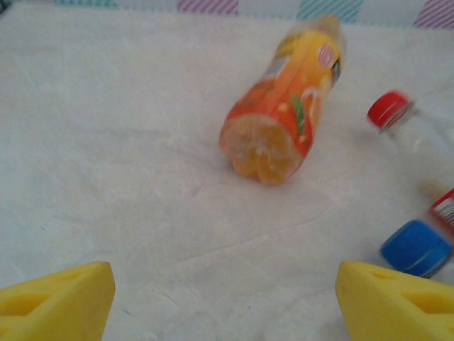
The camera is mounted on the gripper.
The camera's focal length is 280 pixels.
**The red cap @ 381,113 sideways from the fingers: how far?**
4.8 in to the right.

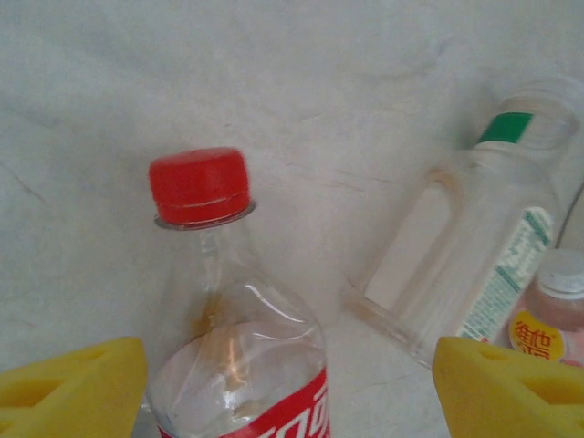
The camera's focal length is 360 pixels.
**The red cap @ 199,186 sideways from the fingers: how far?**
1.0 in to the left.

